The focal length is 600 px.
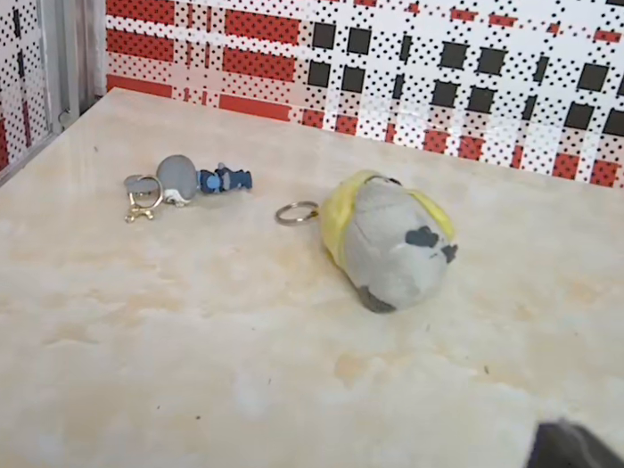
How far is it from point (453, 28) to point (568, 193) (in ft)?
0.494

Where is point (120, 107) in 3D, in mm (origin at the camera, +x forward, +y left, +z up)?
(500, 167, 104)

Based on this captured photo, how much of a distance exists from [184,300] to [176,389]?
0.054 meters

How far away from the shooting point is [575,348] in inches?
14.01

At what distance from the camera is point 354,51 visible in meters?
0.514

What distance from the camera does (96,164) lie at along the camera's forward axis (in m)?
0.425

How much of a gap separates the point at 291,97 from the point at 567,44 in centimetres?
23.1

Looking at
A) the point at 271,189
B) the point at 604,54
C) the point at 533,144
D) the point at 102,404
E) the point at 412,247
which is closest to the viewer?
the point at 102,404

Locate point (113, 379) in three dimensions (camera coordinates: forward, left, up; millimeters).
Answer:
(290, 95, -62)

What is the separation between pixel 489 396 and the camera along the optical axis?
0.320m

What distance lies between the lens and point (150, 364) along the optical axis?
299 mm

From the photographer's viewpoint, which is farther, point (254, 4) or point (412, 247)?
point (254, 4)

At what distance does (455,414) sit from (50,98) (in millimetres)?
408

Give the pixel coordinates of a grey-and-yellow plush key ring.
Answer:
(388, 236)

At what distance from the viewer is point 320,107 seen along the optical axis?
1.795 feet

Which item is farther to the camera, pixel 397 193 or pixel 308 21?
pixel 308 21

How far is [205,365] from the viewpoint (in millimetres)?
305

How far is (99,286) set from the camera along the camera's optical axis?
0.333m
